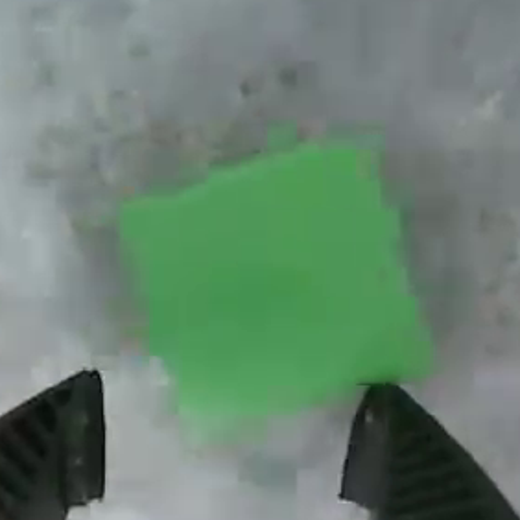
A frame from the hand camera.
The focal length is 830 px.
> Is the breadth of the green square smaller than 4.9 cm?
Yes
> From the camera, how far is the green square? Round it.
The camera sees the green square at a depth of 12 cm.
